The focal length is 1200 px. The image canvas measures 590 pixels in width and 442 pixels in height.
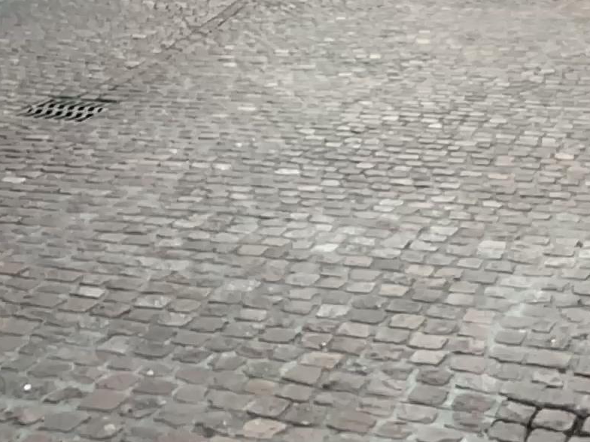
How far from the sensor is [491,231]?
430 cm

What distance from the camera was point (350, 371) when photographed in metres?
3.18

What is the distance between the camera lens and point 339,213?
4.57m

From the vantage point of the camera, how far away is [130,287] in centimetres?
387

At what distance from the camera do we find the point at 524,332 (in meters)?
3.39

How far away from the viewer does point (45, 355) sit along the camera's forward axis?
3387 millimetres
